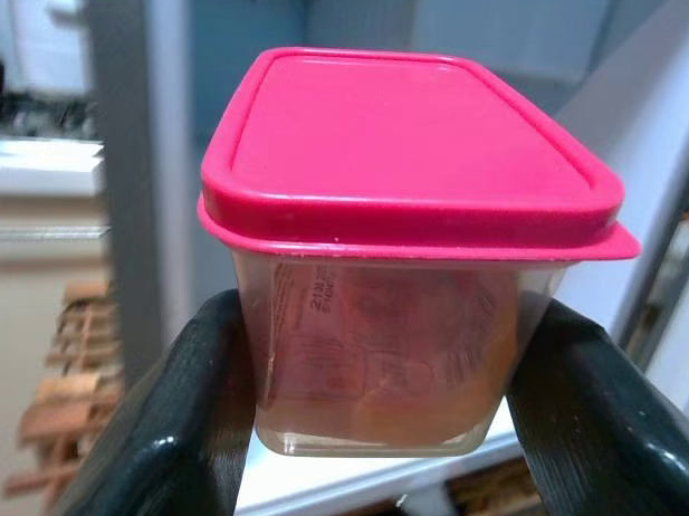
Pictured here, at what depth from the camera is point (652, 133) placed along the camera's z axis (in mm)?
352

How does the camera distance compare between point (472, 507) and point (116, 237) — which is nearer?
point (116, 237)

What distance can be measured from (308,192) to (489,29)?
34.3 cm

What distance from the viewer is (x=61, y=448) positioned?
0.38 metres

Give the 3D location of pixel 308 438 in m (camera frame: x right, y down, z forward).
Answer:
(-0.008, 0.040, 0.100)

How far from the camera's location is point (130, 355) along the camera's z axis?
0.23 m

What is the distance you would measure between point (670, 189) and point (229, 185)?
390 mm

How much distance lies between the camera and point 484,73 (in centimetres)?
11.9

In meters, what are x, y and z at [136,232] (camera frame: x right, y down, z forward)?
(-0.094, -0.011, 0.206)

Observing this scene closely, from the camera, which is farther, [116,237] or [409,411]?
[116,237]

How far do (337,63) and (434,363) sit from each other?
8.4cm

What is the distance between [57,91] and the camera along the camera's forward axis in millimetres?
796

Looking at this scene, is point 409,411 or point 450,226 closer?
point 450,226

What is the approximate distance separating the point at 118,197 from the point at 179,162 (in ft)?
0.10

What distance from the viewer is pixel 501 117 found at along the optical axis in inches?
3.78

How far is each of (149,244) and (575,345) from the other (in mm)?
189

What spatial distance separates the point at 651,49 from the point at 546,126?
35.3cm

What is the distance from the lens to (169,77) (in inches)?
7.46

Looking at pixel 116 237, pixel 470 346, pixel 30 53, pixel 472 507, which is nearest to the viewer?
pixel 470 346

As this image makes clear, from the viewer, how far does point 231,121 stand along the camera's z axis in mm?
83

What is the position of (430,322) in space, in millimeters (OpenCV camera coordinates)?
(15, 11, 80)

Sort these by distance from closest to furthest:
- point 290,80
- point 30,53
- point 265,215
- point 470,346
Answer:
point 265,215 < point 470,346 < point 290,80 < point 30,53

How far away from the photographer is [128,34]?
176 millimetres
